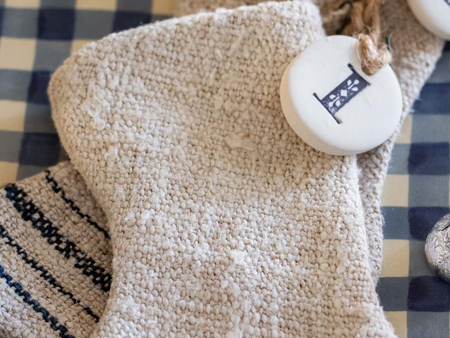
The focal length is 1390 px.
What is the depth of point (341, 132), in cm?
38.4
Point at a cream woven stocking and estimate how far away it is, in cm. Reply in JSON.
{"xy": [212, 313], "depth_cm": 37.3}
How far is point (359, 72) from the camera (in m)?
0.390
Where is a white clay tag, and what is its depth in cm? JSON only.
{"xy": [339, 99], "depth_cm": 38.6}
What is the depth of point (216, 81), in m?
0.392
